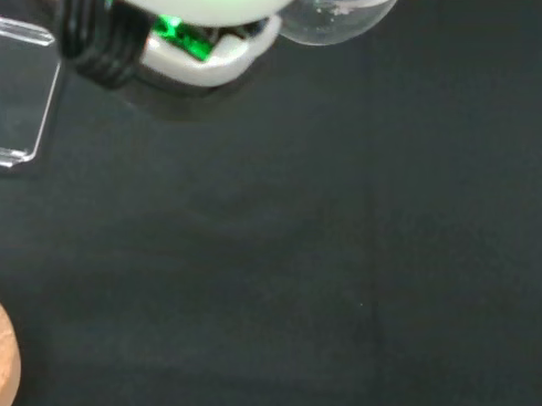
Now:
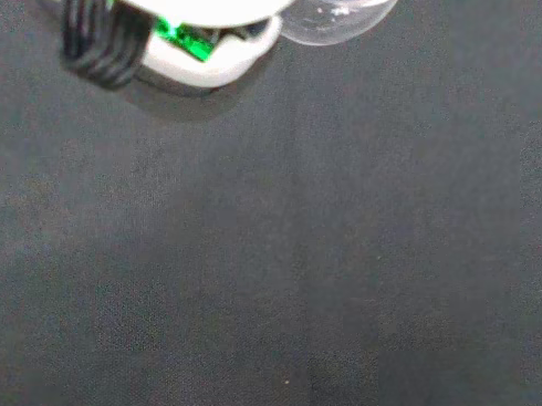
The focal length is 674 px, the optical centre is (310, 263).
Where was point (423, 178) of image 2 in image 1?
[445, 206]
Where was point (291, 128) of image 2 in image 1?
[372, 173]
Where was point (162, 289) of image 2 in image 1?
[303, 245]
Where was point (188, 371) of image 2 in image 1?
[316, 286]
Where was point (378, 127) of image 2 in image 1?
[421, 177]
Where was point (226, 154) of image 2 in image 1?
[337, 182]
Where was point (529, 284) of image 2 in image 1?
[505, 270]
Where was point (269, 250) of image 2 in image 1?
[359, 233]
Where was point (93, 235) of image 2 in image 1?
[270, 215]
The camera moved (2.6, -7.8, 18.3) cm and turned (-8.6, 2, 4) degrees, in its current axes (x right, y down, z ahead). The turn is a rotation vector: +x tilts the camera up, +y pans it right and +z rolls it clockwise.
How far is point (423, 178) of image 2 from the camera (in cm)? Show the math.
Match in image 1: (445, 206)
Lens distortion: small
Without the rotation = (445, 206) rotated by (8.6, -2, -4) degrees = (416, 94)
Shift in y = 94 - 178 = -84 px
Pixels from centre = 94 - 263 = -169 px
Depth = (focal length * move down - pixels from centre * move ahead) / shift = (674 * (-7.8) - (-169) * 18.3) / (-84) = (-5257.2 - (-3092.7)) / (-84) = -2164.5 / (-84) = 25.8 cm
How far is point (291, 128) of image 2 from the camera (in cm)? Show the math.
Match in image 1: (372, 173)
Lens distortion: small
Without the rotation = (372, 173) rotated by (8.6, -2, -4) degrees = (340, 64)
Shift in y = 64 - 128 = -64 px
Pixels from centre = 64 - 263 = -199 px
Depth = (focal length * move down - pixels from centre * move ahead) / shift = (674 * (-7.8) - (-199) * 18.3) / (-64) = (-5257.2 - (-3641.7)) / (-64) = -1615.5 / (-64) = 25.2 cm
